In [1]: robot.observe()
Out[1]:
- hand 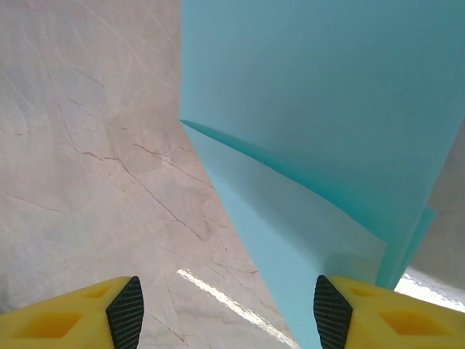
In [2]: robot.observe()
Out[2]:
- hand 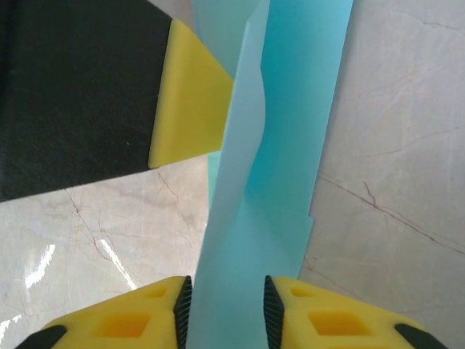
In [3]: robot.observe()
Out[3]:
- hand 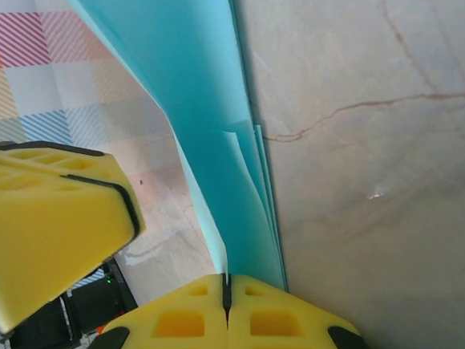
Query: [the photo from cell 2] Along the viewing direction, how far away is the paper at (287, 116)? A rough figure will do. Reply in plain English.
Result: Roughly 0.11 m.
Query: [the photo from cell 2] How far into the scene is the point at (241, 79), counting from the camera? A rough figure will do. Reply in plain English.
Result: 0.09 m.
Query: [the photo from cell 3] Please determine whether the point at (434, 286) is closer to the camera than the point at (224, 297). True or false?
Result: true
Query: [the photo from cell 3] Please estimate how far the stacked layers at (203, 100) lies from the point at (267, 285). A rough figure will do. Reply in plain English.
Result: Just about 0.05 m.
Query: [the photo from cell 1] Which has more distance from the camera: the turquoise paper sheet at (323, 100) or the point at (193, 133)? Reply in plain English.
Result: That's the point at (193, 133).
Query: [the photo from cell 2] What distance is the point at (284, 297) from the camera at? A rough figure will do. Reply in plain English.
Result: It's roughly 0.08 m from the lens.
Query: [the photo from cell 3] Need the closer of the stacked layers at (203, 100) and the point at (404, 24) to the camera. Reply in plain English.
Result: The point at (404, 24) is closer.
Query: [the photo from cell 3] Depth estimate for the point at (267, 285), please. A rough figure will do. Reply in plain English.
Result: It's about 0.08 m away.
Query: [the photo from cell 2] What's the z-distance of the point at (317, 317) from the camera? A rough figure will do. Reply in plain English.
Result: The depth is 0.07 m.
